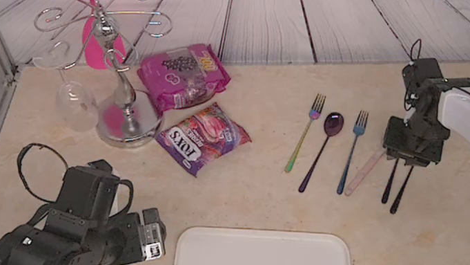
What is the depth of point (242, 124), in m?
1.125
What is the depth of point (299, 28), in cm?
119.6
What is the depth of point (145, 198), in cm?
101.5
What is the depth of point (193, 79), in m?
1.141
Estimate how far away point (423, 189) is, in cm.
102.0
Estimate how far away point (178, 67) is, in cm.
113.4
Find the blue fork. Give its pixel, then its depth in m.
(361, 121), 1.126 m
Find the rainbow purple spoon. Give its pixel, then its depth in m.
(333, 125), 1.109 m
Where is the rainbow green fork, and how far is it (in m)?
(315, 113), 1.145 m
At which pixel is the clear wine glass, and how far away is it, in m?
(77, 108), 0.945 m
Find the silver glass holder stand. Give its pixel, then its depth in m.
(128, 117), 1.119 m
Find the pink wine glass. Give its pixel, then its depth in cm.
(102, 47), 97.2 cm
